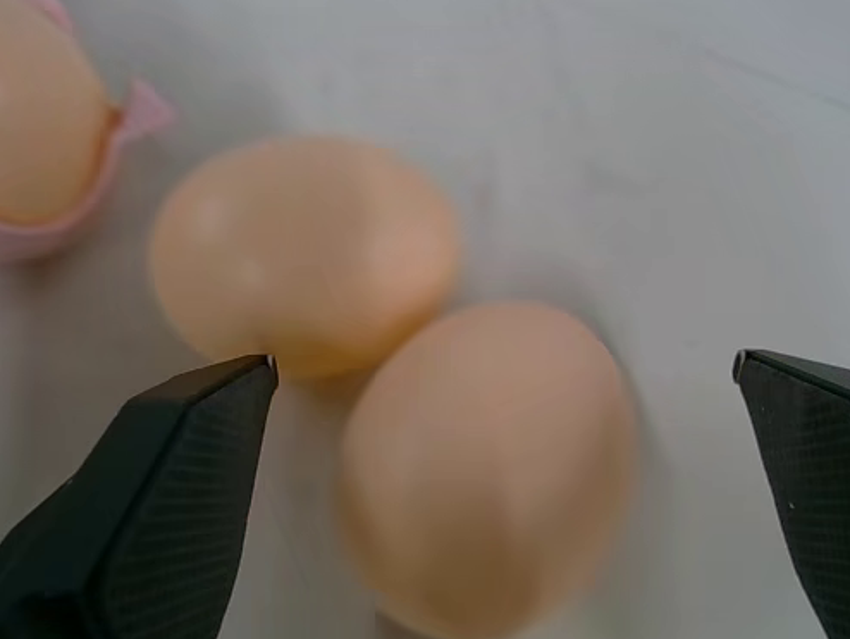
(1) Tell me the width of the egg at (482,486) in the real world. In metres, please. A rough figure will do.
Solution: Roughly 0.05 m.
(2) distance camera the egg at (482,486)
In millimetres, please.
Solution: The egg at (482,486) sits about 95 mm away.
